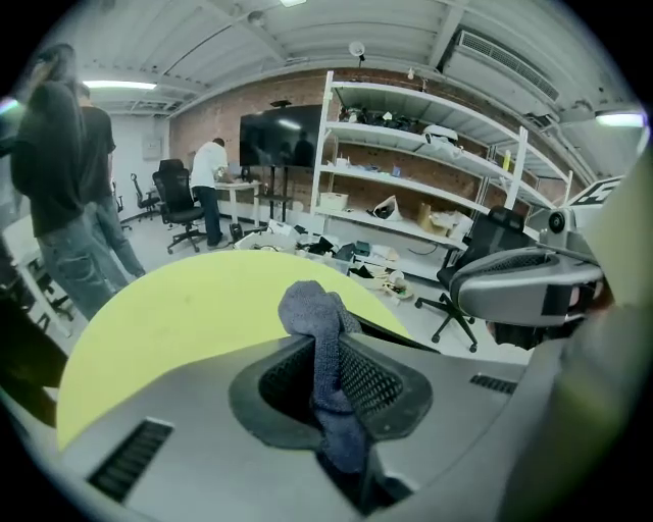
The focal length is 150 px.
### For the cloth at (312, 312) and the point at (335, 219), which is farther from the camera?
the point at (335, 219)

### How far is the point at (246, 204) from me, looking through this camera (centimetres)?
about 266.3 cm

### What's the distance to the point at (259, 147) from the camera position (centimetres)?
about 171.1 cm

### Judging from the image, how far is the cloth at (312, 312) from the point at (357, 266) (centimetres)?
about 156.8 cm

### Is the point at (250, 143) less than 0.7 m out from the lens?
no

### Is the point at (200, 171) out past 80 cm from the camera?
yes

